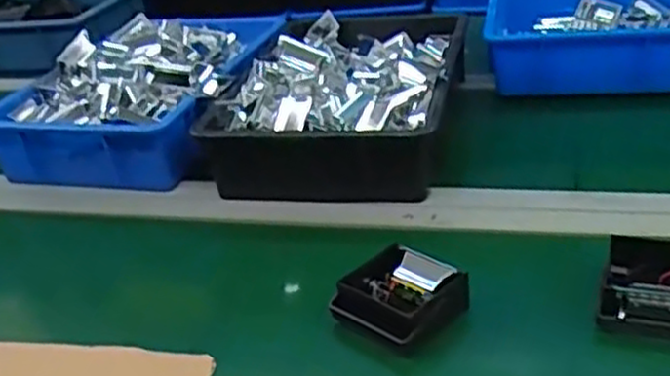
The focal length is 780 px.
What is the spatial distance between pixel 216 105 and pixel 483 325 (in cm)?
43.5

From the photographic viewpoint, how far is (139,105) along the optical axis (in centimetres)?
98.6

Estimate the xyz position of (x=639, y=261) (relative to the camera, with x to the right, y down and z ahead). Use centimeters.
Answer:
(26.6, 6.4, 66.9)

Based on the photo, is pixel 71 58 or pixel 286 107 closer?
pixel 286 107

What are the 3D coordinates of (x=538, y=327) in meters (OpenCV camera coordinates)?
(0.255, 0.175, 0.961)

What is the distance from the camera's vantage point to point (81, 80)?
3.429 ft

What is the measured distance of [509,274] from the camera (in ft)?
3.056

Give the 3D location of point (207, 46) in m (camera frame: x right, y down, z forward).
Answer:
(-0.183, -0.203, 1.124)

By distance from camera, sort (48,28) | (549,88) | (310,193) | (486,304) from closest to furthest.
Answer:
1. (310,193)
2. (486,304)
3. (549,88)
4. (48,28)

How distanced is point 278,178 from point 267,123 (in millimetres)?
63

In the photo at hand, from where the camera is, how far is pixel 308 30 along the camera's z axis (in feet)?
3.930

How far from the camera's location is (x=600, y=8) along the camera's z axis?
121.7 cm

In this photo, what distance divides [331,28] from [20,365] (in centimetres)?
72.0

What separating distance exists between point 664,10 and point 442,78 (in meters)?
0.496

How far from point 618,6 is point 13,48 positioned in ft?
3.442

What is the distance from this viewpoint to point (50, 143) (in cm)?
94.0

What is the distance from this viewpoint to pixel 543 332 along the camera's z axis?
96.1cm

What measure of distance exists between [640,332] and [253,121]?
462mm

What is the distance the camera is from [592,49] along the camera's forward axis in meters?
1.038

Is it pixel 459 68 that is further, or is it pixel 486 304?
pixel 459 68

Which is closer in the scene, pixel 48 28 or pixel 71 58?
pixel 71 58

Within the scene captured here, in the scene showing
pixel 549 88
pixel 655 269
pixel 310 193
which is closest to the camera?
pixel 655 269

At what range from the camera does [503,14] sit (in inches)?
49.16
